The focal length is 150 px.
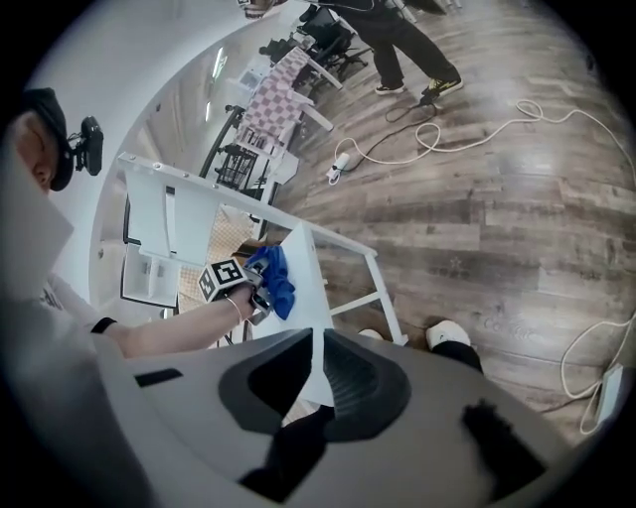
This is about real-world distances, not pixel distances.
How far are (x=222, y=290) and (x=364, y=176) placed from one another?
880 millimetres

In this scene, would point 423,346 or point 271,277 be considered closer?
point 271,277

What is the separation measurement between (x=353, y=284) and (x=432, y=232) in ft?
1.40

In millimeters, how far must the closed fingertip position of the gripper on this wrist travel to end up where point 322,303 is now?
177

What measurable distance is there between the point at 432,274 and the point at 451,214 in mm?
236

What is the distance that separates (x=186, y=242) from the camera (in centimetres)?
34.7

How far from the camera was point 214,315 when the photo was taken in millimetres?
218

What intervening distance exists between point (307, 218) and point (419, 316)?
3.208 feet

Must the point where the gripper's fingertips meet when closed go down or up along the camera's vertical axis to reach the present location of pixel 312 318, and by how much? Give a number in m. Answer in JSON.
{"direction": "down", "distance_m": 0.070}

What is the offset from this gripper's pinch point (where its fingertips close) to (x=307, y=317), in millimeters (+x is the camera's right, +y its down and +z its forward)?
(-19, 72, 176)

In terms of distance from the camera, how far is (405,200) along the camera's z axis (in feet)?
1.95

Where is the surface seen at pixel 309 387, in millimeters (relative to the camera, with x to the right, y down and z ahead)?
(-23, 269, 241)

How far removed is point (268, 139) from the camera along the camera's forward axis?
1.35 metres

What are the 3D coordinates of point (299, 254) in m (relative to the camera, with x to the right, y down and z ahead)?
(-0.049, 0.001, 0.341)

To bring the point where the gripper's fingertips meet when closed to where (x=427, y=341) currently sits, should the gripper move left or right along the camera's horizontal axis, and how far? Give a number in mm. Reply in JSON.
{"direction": "right", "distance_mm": 380}

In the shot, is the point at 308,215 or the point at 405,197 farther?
the point at 308,215

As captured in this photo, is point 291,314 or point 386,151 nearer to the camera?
point 291,314

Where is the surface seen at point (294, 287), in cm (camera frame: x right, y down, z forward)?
(-6.0, 7.6, 33.3)

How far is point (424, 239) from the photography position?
1.679 ft

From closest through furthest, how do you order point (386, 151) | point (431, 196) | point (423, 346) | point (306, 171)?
1. point (423, 346)
2. point (431, 196)
3. point (386, 151)
4. point (306, 171)

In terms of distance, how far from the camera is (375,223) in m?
0.70

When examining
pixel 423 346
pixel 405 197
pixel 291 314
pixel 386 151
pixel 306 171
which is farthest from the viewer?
pixel 306 171

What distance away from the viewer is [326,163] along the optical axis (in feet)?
3.70

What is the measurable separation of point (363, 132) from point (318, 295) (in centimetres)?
115.1

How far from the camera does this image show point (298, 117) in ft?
6.32

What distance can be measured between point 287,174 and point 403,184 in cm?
134.4

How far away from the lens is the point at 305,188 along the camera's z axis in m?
1.30
